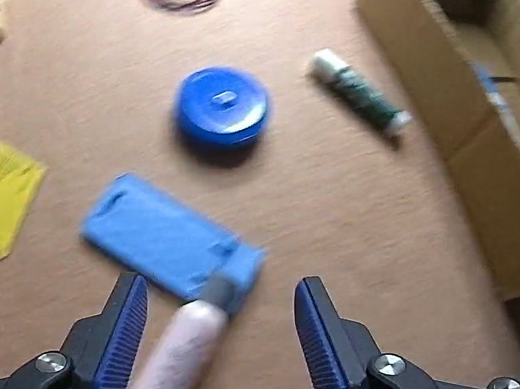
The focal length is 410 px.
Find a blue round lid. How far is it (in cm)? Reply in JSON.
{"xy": [220, 103], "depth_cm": 21.4}
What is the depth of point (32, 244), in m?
0.174
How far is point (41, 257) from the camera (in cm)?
17.2
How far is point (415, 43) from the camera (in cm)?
24.7
